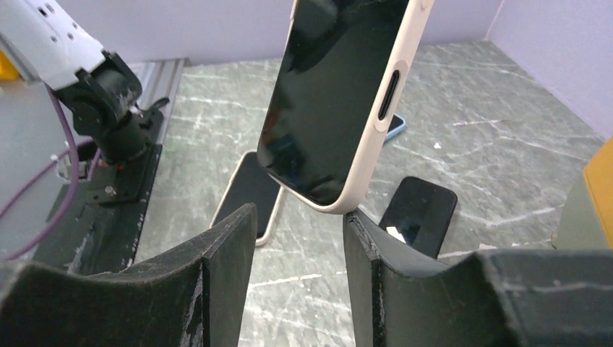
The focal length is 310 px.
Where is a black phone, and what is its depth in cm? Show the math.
Location: (416, 220)
Endpoints: (392, 199), (447, 227)
Span in the image = sqrt((447 - 392)^2 + (227 - 199)^2) = 62 px
Actual span: about 7.5 cm
Depth = focal length * actual span / span in the image = 310 * 7.5 / 62 = 37.5 cm
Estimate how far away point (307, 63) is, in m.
0.149
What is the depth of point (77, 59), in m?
0.351
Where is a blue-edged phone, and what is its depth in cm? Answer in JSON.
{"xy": [401, 123], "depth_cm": 51.4}
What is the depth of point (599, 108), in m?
0.507
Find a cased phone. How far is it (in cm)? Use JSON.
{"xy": [354, 37], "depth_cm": 12.6}
